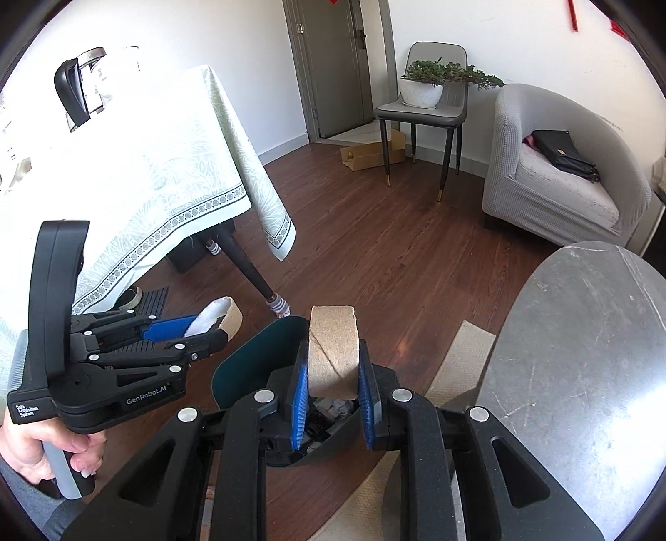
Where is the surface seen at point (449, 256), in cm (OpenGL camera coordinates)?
(44.3, 8.9, -89.0)

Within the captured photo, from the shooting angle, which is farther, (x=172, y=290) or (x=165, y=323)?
(x=172, y=290)

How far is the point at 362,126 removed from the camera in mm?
2245

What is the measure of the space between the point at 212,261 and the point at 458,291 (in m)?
1.01

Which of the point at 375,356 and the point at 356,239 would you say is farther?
the point at 356,239

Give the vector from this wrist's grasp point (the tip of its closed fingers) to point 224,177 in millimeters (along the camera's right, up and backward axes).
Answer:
(-182, 209, -247)

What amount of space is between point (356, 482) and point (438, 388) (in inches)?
12.48

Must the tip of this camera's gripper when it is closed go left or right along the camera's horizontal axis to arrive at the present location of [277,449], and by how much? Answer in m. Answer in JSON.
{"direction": "left", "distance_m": 0.018}

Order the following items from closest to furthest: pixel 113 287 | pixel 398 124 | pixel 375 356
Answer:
pixel 113 287 < pixel 375 356 < pixel 398 124

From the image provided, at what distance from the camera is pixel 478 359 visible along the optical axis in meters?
0.61

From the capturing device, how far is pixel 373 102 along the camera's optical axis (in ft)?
7.29

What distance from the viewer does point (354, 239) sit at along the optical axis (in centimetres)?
102.6

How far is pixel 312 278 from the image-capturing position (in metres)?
0.91

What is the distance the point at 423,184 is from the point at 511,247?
611 mm

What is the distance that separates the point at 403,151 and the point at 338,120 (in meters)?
0.99

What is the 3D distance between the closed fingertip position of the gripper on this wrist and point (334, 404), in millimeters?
494

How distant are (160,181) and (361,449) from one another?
0.69 m

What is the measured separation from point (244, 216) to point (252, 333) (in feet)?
2.47

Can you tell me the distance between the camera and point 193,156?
335mm

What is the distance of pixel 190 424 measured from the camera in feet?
0.20

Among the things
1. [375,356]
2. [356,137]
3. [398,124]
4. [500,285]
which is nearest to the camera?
[375,356]

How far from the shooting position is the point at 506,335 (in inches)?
5.15

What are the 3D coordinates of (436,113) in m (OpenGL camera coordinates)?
(0.462, 0.745, -0.892)

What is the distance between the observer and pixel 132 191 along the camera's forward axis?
0.29 metres

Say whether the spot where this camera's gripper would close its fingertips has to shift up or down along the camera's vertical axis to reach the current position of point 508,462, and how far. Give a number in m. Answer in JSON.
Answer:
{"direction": "down", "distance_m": 0.017}

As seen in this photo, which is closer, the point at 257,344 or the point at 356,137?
the point at 257,344

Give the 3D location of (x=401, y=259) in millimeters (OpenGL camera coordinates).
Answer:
(255, 75, -912)
